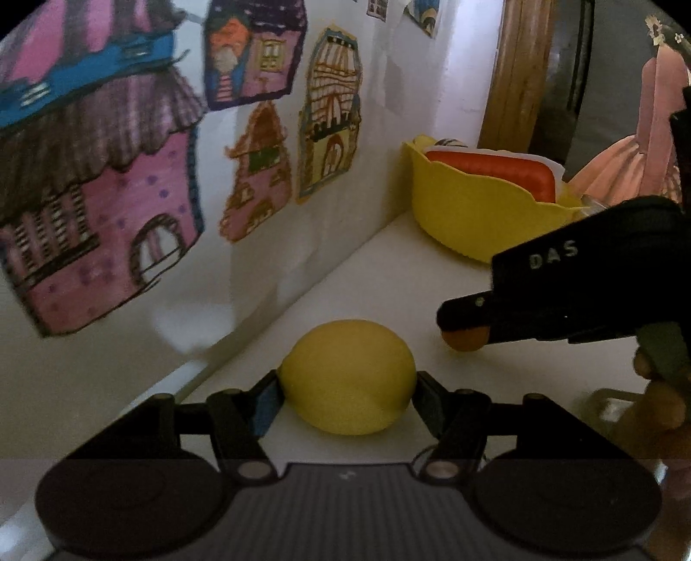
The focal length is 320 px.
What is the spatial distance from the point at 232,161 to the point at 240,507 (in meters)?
0.112

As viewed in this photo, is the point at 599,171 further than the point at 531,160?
Yes

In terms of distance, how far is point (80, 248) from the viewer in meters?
0.071

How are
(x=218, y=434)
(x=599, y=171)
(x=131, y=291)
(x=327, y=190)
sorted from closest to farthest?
(x=218, y=434)
(x=131, y=291)
(x=327, y=190)
(x=599, y=171)

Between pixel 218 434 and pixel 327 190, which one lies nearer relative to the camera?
pixel 218 434

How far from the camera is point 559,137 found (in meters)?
0.499

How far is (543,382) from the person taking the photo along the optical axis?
199 mm

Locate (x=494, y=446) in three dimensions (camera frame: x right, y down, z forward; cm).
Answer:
(8.4, 8.4, 15.5)

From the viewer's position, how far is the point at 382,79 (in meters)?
0.215

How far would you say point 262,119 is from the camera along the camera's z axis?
114 mm

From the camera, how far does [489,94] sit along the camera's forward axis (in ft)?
1.169

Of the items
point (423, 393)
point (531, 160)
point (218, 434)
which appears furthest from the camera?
point (531, 160)

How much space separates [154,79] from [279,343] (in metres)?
0.163

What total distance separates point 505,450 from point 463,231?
20.4cm

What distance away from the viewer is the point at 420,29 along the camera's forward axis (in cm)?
23.4

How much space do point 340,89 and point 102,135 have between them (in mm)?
145

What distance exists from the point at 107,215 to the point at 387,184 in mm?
287

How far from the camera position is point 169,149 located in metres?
0.083

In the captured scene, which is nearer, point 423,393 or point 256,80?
point 256,80

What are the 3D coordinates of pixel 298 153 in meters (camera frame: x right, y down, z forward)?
(-0.025, -0.073, 0.148)

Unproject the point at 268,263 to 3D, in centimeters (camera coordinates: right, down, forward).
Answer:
(-4.2, -1.9, 16.6)

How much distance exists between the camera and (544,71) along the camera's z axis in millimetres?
301

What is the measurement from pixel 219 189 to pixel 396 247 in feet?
0.775
